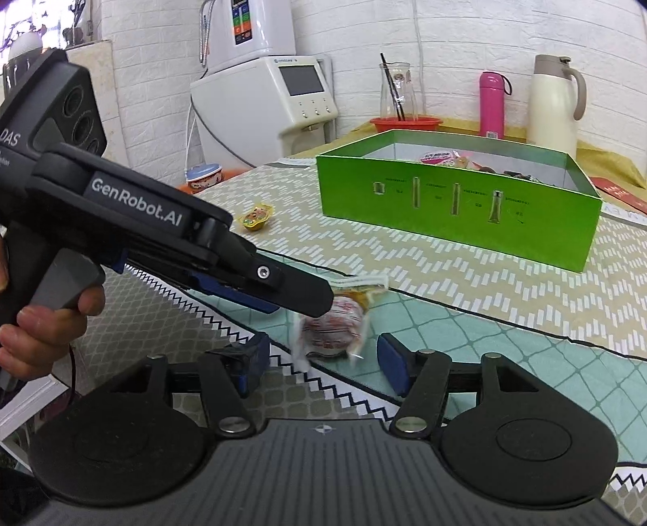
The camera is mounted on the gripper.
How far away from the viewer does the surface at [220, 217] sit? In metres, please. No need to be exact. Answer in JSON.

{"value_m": 0.09}

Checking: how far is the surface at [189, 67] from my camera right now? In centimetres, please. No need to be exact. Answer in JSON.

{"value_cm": 89}

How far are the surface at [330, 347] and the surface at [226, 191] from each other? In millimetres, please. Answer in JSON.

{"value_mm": 401}

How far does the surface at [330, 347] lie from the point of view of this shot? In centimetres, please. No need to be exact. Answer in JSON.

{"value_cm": 15}

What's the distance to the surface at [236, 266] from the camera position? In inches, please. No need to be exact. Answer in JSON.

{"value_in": 4}

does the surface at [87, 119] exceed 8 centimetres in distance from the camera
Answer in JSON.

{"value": true}

